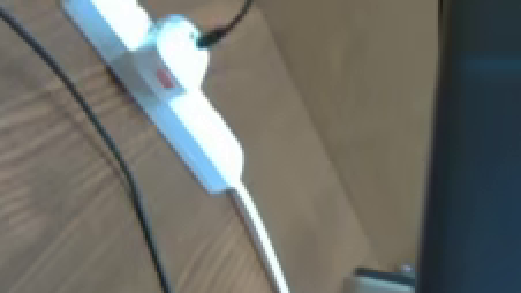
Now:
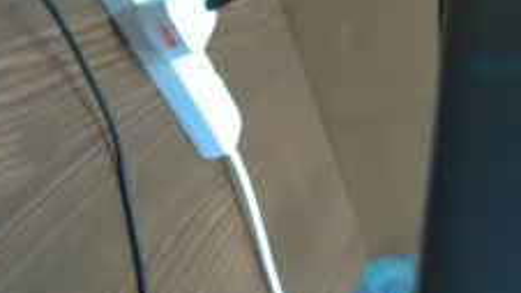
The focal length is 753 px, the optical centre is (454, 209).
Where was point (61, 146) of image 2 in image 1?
[70, 195]
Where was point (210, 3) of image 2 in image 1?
[201, 42]
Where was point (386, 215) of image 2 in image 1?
[395, 232]
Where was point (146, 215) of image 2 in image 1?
[158, 254]
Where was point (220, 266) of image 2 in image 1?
out of view
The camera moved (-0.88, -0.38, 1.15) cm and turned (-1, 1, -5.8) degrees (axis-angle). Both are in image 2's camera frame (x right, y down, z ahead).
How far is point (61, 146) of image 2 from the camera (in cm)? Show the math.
In image 1: (70, 195)
Lens distortion: small
Without the rotation = (70, 195) rotated by (1, -1, 5.8) degrees = (57, 142)
Parallax in x = 57 - 61 = -4 px, too small to triangulate
Depth by eye ≈ 46.9 cm
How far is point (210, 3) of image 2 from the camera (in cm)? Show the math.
In image 1: (201, 42)
Lens distortion: small
Without the rotation = (201, 42) rotated by (1, -1, 5.8) degrees = (204, 1)
Parallax in x = 204 - 210 = -6 px, too small to triangulate
Depth by eye ≈ 57.5 cm
